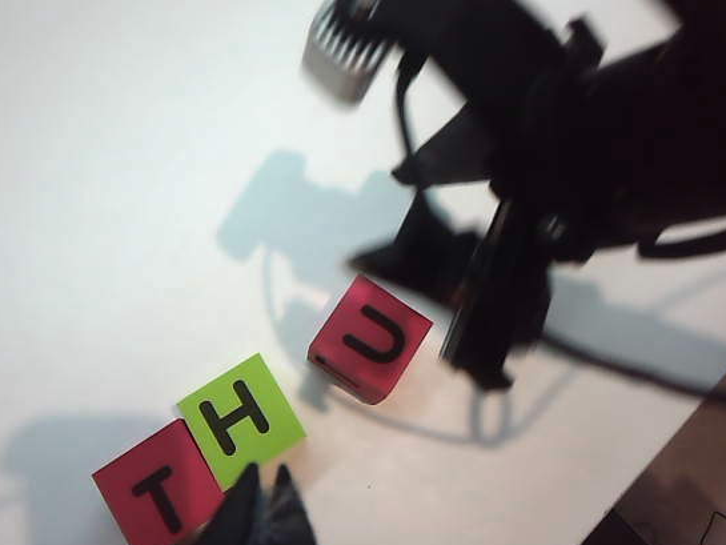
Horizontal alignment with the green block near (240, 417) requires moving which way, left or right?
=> left
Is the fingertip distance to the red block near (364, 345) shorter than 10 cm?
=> No
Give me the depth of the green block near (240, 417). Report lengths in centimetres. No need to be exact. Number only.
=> 32
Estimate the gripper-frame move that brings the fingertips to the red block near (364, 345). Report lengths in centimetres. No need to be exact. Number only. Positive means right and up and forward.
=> (3, -13, 20)
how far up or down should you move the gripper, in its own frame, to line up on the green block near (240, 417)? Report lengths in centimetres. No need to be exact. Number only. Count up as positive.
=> -15
